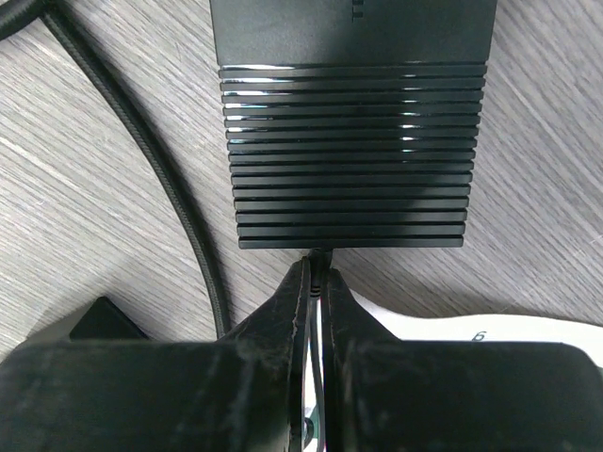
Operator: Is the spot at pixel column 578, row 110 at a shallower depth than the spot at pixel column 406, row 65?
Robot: No
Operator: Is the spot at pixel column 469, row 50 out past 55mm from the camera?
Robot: Yes
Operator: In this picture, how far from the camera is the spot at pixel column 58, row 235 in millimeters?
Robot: Roughly 155mm
